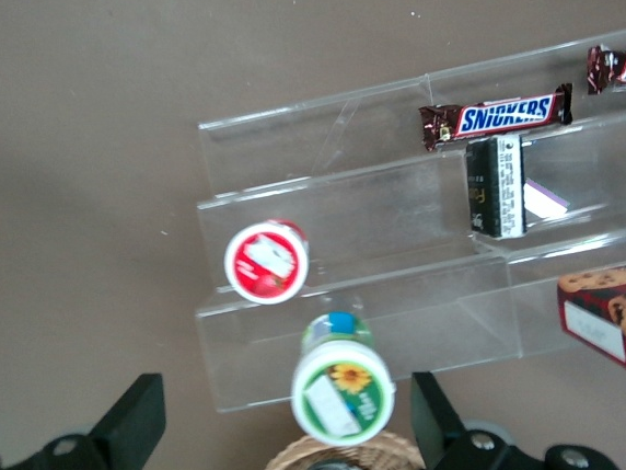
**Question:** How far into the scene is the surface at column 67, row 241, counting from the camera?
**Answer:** 18.0 in.

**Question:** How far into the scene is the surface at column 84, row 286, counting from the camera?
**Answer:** 18.2 in.

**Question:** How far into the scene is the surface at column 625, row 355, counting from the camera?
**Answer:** 9.3 in.

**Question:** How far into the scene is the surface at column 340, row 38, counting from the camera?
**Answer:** 17.0 in.

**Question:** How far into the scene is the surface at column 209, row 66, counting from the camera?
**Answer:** 17.2 in.

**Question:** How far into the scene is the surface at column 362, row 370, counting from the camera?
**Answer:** 8.9 in.

